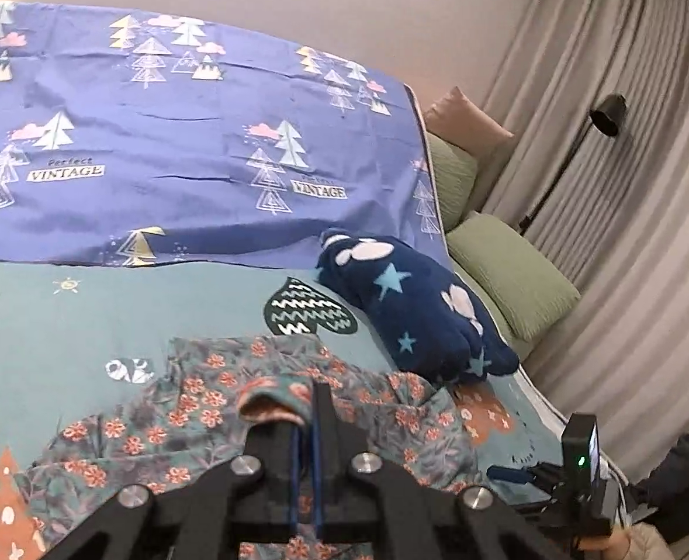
Question: whats closer to the camera pixel (360,501) or pixel (581,225)
Answer: pixel (360,501)

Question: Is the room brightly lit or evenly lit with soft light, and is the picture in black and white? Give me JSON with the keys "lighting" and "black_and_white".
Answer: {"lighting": "soft and even", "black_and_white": false}

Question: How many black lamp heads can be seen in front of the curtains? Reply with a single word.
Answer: One

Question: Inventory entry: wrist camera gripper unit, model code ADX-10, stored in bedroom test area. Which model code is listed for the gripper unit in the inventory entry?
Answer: The listed model code is ADX-10.

Question: What's the depth to the purple tree-print sheet at (180,141) (cm)?
Answer: 68.9

Question: Need depth of the garment at (203,421) from the camera. Measure in cm.
Answer: 28.0

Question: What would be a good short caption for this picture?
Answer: Robot gripper handling floral fabric on a bed

Question: What is the true 3D distance from the purple tree-print sheet at (180,141) to the garment at (203,421) (cm)?
Answer: 64.2

